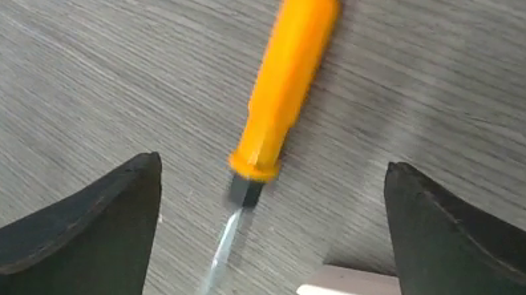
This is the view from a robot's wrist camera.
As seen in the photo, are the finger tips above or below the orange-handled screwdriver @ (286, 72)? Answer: In the photo, the finger tips are below the orange-handled screwdriver @ (286, 72).
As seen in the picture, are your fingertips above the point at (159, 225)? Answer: Yes.
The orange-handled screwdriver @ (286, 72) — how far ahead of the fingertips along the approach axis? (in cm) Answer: The approach depth from the fingertips to the orange-handled screwdriver @ (286, 72) is about 4.2 centimetres.
